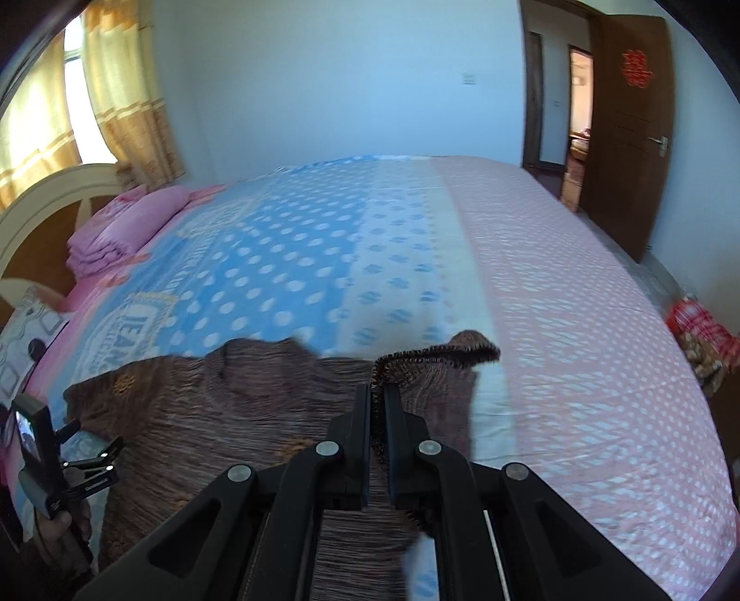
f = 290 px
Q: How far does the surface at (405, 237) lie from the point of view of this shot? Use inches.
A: about 22.7 inches
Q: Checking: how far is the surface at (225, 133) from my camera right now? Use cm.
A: about 165.1 centimetres
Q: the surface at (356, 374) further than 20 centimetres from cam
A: yes
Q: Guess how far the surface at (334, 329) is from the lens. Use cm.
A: about 40.6 centimetres
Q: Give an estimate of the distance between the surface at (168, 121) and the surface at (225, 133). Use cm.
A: about 55.3 centimetres
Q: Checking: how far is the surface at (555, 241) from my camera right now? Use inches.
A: about 21.6 inches
